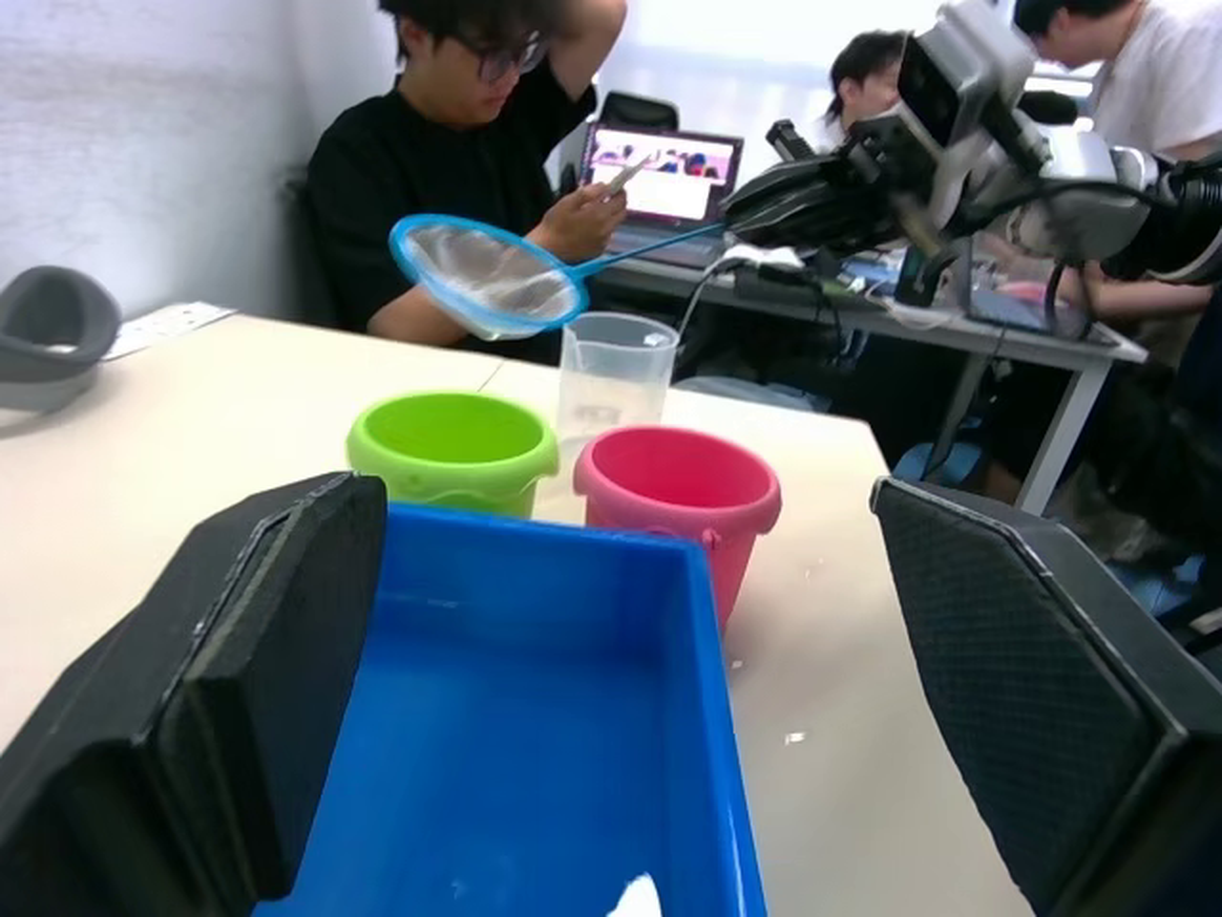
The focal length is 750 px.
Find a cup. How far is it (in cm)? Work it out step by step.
Location: (617, 358)
Opposite edges: (559, 383), (666, 392)
Span in the image = sqrt((666 - 559)**2 + (392 - 383)**2) = 107 px
Real span ~ 9.0 cm
Depth = focal length * real span / span in the image = 750 * 9.0 / 107 = 63.1 cm
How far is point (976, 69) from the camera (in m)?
0.307
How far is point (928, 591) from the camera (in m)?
0.088
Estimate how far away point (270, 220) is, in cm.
109.5
